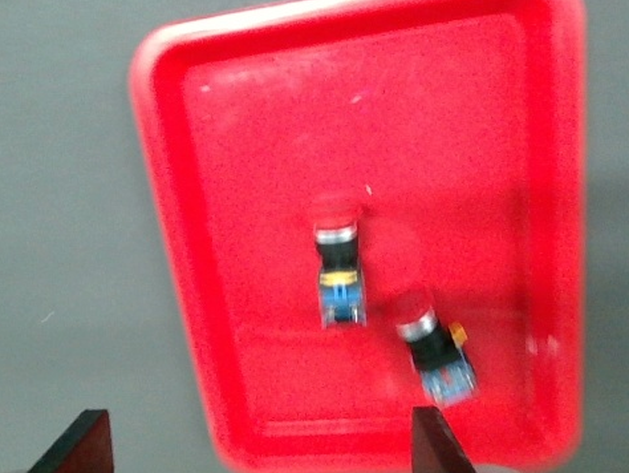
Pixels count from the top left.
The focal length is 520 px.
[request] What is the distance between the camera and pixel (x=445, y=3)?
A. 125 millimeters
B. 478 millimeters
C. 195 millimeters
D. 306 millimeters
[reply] D
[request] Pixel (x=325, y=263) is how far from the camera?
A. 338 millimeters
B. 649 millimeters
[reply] A
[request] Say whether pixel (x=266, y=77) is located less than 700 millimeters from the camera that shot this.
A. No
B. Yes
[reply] B
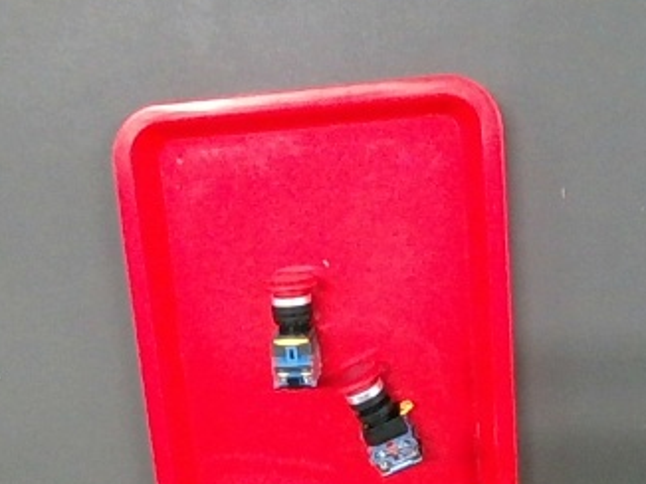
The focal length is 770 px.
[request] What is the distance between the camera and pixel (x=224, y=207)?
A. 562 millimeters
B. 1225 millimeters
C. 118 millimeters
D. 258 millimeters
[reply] A
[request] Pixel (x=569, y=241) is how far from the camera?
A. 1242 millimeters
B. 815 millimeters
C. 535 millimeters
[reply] C
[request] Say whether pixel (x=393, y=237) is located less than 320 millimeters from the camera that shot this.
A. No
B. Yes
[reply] A
